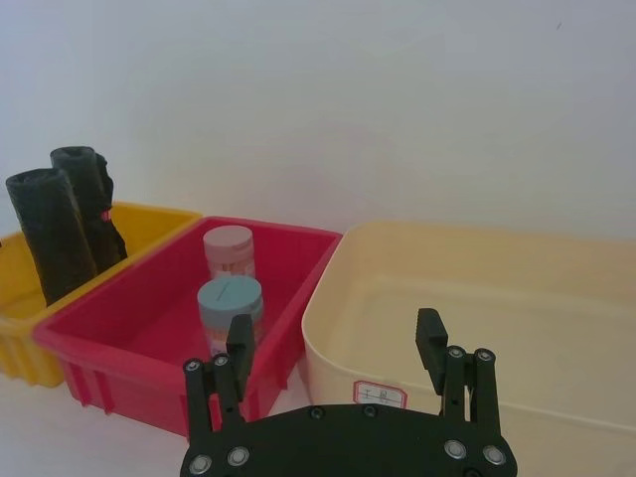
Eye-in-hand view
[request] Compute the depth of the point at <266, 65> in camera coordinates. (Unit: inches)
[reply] 18.8 inches
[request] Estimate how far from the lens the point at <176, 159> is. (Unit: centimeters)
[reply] 57.8 centimeters
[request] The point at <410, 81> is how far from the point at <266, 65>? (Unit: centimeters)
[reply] 17.6 centimeters
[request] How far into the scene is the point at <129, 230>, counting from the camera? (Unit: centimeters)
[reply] 52.0 centimeters
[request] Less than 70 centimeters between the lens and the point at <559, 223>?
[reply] yes
